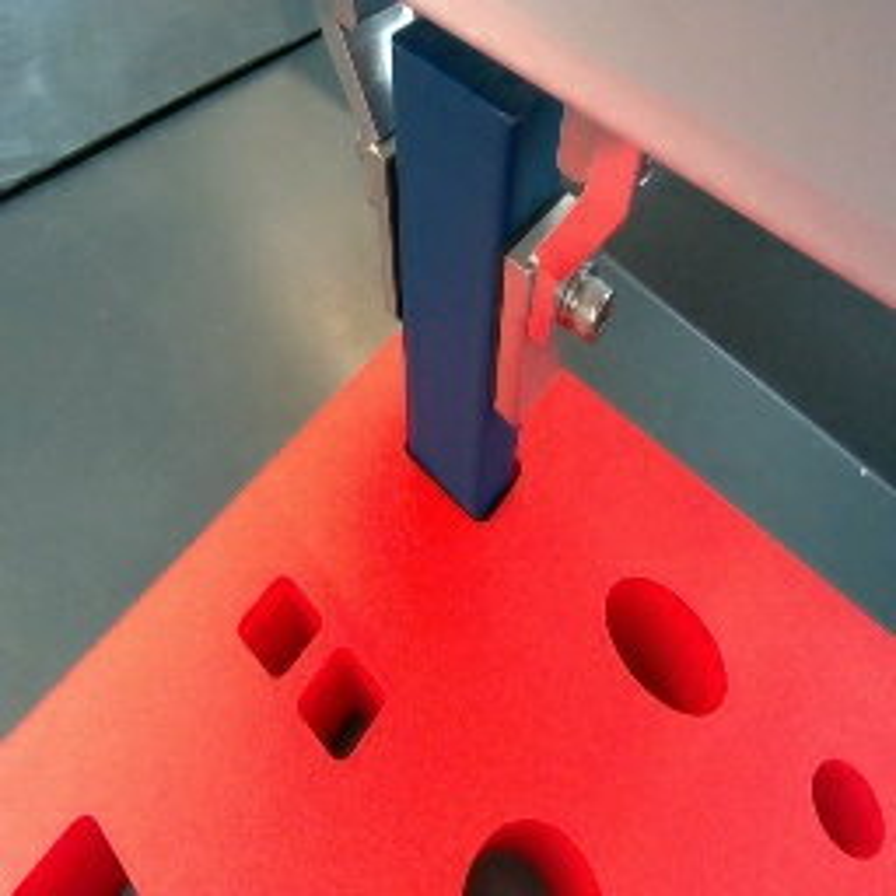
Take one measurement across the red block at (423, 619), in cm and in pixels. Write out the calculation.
Actual size ≈ 21.9 cm
Edge pixels: (127, 619), (862, 619)
Size in the image = 862 - 127 = 735 px
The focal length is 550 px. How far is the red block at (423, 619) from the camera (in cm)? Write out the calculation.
Depth = focal length * actual size / size in the image = 550 * 21.9 / 735 = 16.4 cm
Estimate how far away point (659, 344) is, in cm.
28.1
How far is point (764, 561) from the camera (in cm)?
17.3
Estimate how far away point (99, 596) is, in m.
0.21
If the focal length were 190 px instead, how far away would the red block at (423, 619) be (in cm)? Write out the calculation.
Depth = focal length * actual size / size in the image = 190 * 21.9 / 735 = 5.7 cm
